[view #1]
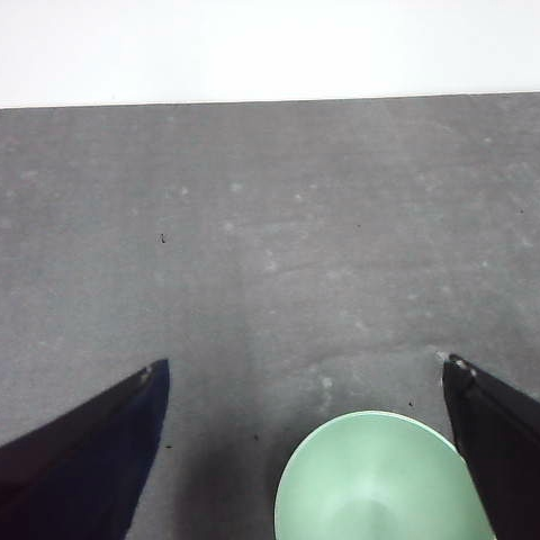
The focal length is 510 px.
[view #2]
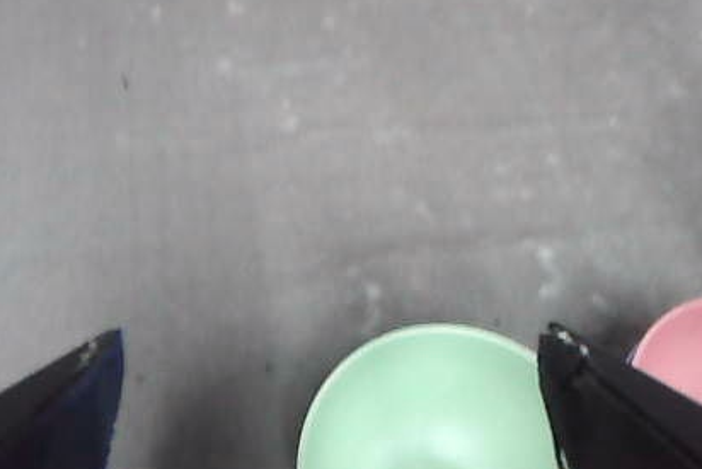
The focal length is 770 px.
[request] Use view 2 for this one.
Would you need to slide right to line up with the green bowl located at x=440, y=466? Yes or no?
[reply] Yes.
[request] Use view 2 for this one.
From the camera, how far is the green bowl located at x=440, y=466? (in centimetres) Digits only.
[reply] 42.1
